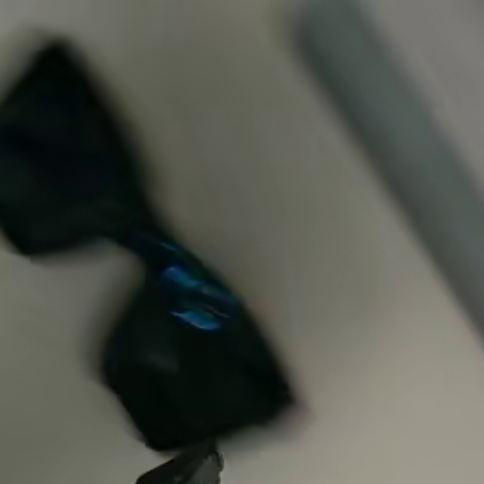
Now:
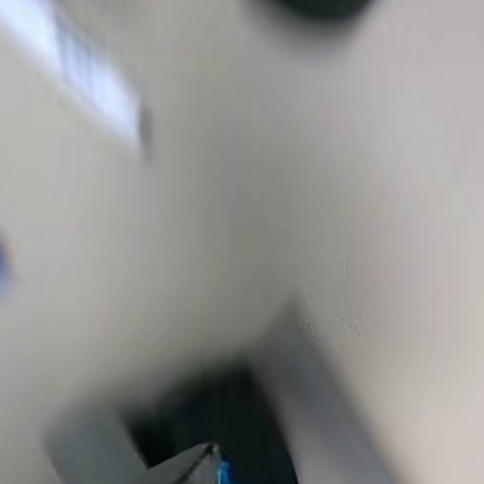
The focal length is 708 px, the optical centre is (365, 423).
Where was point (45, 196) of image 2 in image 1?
out of view
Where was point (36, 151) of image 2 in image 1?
out of view
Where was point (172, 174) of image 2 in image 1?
out of view
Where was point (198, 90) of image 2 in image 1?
out of view
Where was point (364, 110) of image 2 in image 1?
out of view
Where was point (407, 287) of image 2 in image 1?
out of view
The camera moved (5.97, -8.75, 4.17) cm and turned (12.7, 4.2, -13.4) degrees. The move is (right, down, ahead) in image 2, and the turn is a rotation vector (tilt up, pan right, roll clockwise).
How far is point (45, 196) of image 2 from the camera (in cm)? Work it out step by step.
Match in image 1: out of view, so can't triangulate
Depth ≈ 24.7 cm
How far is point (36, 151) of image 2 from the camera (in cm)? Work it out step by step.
Match in image 1: out of view, so can't triangulate
Depth ≈ 24.9 cm
